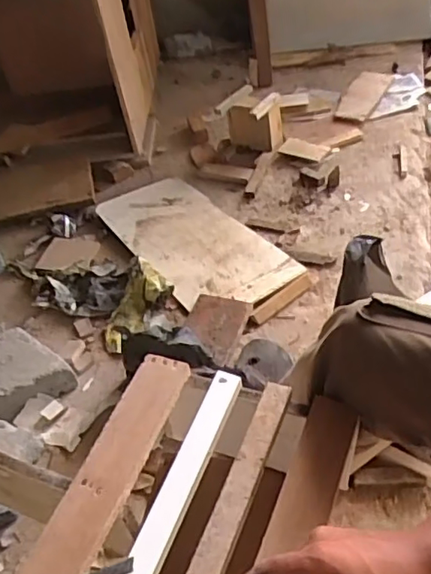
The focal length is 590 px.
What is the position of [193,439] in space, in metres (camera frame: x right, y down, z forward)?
(-0.023, 0.161, 0.614)

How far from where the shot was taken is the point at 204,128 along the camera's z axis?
183.0cm

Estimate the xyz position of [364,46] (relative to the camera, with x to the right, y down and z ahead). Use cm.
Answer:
(50.8, -81.2, 202.3)

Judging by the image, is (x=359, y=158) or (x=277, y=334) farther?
(x=359, y=158)

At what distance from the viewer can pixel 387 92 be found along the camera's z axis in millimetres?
1789

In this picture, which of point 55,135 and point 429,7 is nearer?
point 55,135

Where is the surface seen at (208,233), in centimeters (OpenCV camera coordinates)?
(-1.6, -13.0, 145.0)

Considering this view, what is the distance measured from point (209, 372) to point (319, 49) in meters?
1.446

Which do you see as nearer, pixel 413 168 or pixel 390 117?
pixel 413 168

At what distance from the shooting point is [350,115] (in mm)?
1718

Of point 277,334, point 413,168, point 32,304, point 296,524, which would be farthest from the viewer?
point 413,168

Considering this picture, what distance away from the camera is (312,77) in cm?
190.8

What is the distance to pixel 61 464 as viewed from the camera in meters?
1.044

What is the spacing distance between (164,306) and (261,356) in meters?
0.277

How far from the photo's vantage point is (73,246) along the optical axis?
4.875ft

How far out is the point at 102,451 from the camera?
600mm

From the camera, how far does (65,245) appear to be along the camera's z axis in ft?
4.906

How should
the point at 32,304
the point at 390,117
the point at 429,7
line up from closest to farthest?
the point at 32,304 < the point at 390,117 < the point at 429,7

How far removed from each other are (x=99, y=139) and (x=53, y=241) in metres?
0.375

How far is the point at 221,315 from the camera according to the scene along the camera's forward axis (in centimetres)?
122.3

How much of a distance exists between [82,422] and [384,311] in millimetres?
716

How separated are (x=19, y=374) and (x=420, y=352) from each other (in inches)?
32.73

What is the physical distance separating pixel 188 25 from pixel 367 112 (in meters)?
0.796
